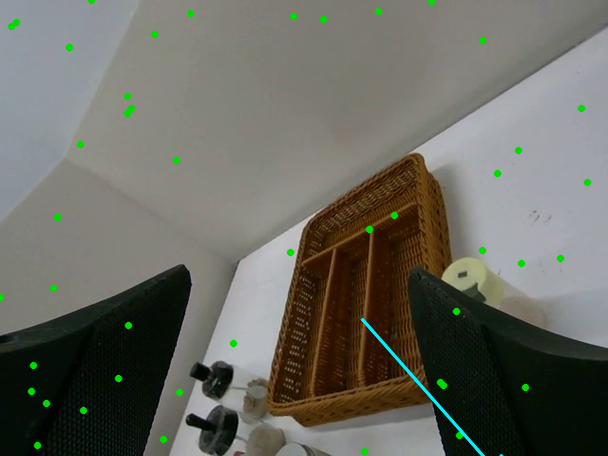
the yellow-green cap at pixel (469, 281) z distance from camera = 13.1 inches.
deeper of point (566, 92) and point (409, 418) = Point (566, 92).
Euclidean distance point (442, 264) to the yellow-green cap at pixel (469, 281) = 5.7 inches.
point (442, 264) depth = 18.7 inches.
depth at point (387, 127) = 29.9 inches.
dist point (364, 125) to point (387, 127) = 1.8 inches.
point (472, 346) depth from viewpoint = 3.5 inches.
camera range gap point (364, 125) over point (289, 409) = 10.9 inches.
